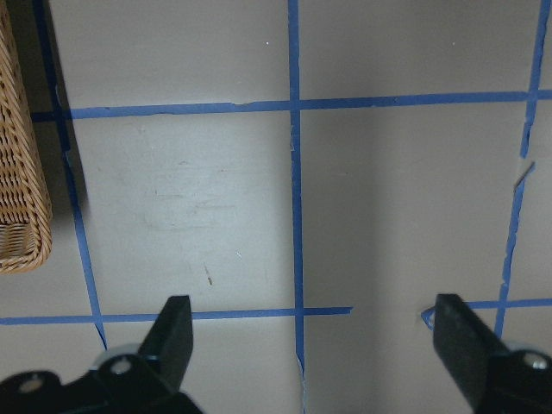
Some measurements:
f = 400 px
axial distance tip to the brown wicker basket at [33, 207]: 211 millimetres
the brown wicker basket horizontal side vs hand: left
